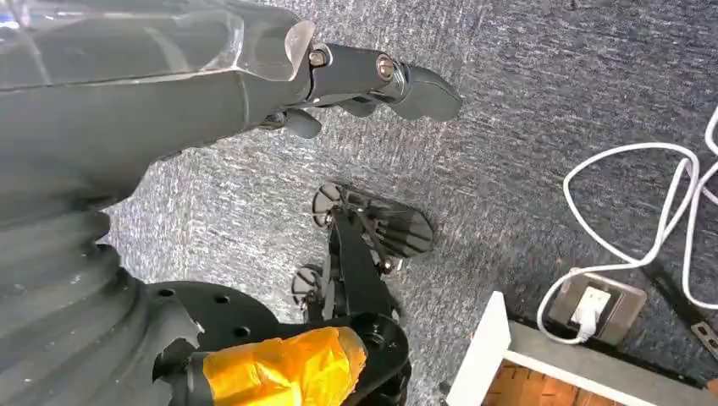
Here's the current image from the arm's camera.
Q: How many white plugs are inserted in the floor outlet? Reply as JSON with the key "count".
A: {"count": 1}
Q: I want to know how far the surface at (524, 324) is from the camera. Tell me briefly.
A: About 61.9 cm from the camera.
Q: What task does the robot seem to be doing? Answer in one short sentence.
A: No clear task is visible; the robot hand is simply held open over the carpet without gripping anything.
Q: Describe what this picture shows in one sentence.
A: A black robotic hand with orange tape on one part is held above a grey carpet, with a white cable plugged into a floor outlet and the corner of a white-edged object nearby.
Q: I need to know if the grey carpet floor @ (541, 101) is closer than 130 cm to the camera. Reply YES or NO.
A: YES
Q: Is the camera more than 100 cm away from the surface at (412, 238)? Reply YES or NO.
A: NO
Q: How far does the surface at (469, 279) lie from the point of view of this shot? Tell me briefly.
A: I'd say 65.5 cm.
